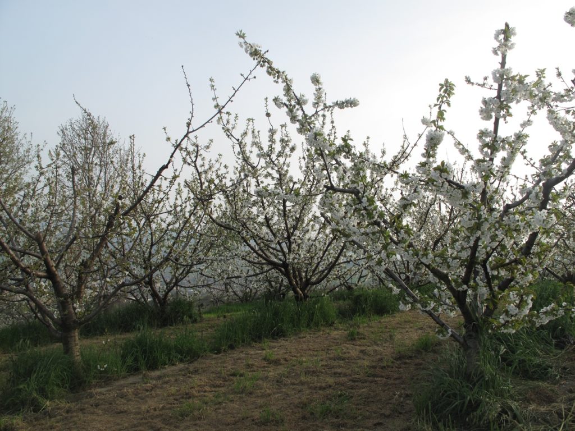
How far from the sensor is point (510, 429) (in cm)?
278

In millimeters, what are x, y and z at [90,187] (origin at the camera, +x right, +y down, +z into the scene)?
(-2386, -337, 5188)

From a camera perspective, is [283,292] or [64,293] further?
[283,292]

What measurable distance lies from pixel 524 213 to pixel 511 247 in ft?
1.02

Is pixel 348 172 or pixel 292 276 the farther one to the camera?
pixel 292 276

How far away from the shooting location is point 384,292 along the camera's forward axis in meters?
7.04

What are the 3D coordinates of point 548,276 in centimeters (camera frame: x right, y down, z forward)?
(520, 121, 853)

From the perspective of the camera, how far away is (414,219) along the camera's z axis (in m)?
9.23

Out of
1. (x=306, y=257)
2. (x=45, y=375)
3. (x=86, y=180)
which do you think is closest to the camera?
(x=45, y=375)

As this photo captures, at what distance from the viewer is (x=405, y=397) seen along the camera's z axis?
3.52m

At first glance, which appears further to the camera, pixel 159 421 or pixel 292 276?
pixel 292 276

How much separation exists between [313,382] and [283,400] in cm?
44

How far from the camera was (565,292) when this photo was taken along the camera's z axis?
320 centimetres

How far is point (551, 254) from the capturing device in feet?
15.9

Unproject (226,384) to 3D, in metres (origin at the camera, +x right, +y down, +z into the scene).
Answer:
(-0.59, 1.64, 4.14)

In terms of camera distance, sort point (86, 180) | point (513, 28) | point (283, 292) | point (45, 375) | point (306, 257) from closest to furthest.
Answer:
1. point (513, 28)
2. point (45, 375)
3. point (86, 180)
4. point (306, 257)
5. point (283, 292)

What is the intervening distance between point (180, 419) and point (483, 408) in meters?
2.30

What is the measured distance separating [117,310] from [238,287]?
4.26m

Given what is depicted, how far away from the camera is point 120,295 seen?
5.43 metres

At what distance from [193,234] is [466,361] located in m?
3.96

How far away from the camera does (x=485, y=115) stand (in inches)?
132

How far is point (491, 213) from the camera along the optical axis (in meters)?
3.07

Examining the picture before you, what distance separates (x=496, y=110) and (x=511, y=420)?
2.22 meters
